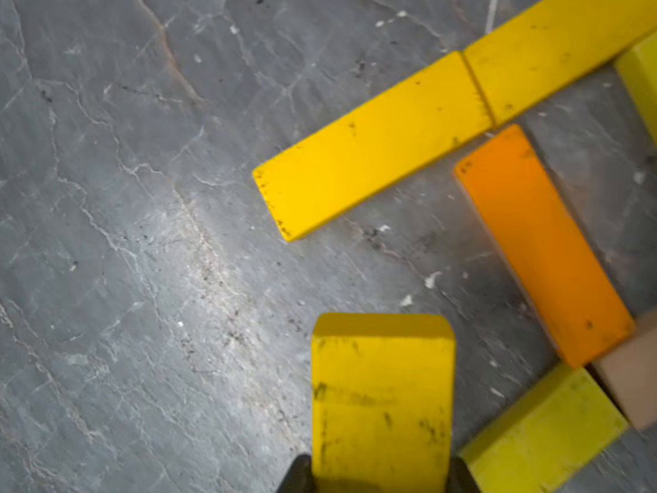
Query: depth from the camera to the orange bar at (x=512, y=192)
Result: 5.8 in
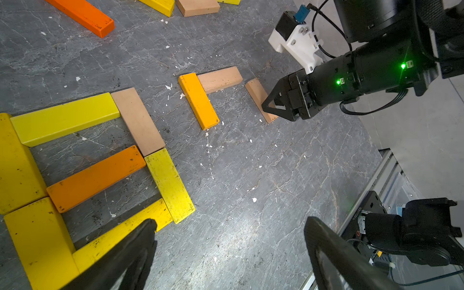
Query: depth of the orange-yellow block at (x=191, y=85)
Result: 10.4 in
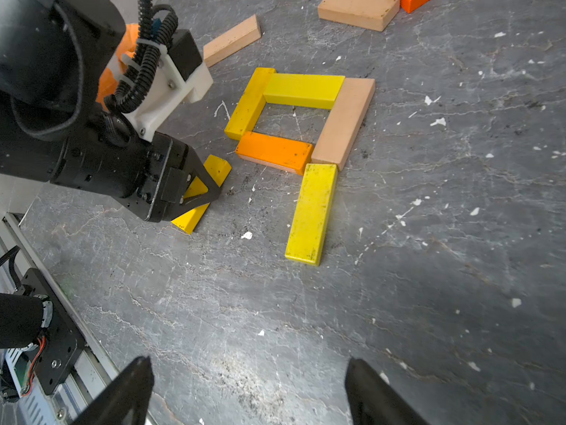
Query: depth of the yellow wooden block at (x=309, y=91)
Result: 11.0 in
